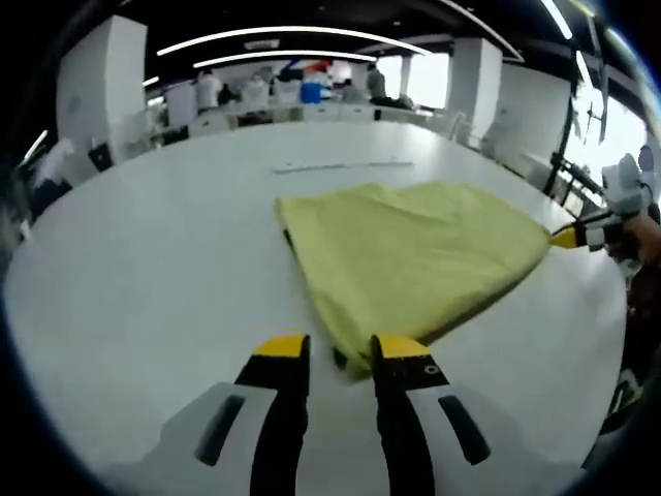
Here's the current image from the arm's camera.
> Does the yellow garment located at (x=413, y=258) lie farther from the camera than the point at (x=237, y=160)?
no
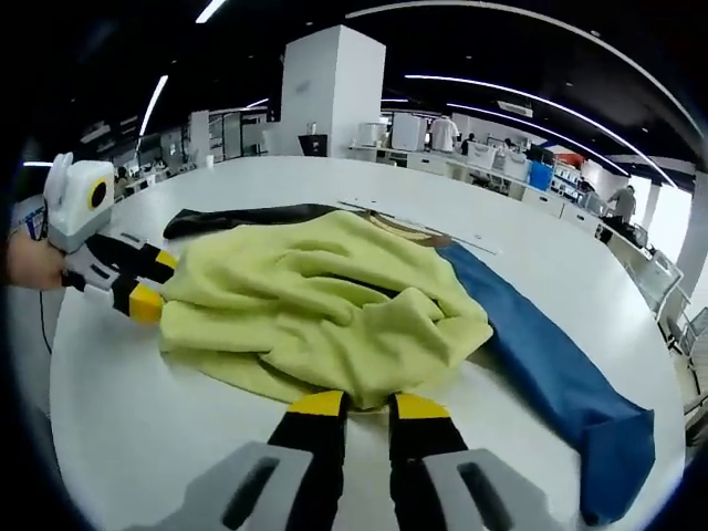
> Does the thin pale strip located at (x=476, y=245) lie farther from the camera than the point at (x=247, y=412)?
yes
